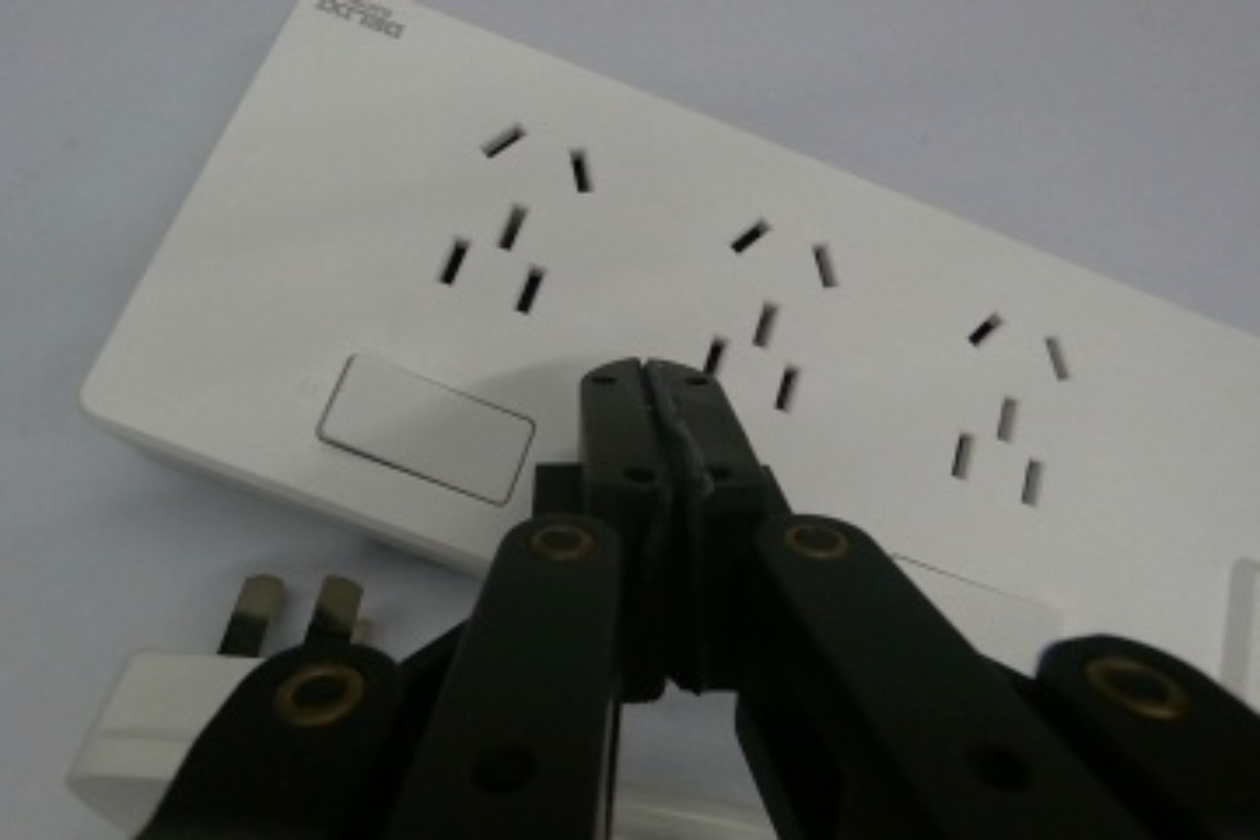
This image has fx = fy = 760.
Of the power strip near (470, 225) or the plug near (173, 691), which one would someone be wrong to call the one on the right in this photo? the plug
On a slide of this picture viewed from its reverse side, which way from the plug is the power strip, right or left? left
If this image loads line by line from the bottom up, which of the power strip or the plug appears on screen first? the plug
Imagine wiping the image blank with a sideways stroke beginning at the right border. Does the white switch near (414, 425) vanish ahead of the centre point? no
